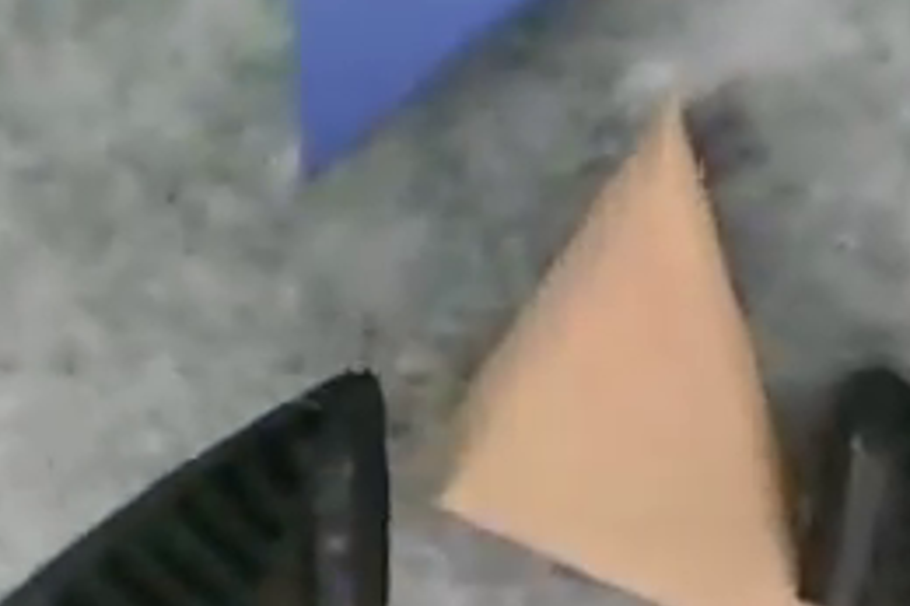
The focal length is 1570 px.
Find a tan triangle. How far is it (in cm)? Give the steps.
Location: (621, 457)
Edge pixels: (448, 484), (762, 386)
Size in pixels = sqrt((762 - 448)**2 + (484 - 386)**2) = 329 px
Actual size ~ 2.4 cm
Distance from the camera = focal length * actual size / size in pixels = 1570 * 2.4 / 329 = 11.5 cm
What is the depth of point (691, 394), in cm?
11.2
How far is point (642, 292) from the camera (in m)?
0.109
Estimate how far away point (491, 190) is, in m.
0.114
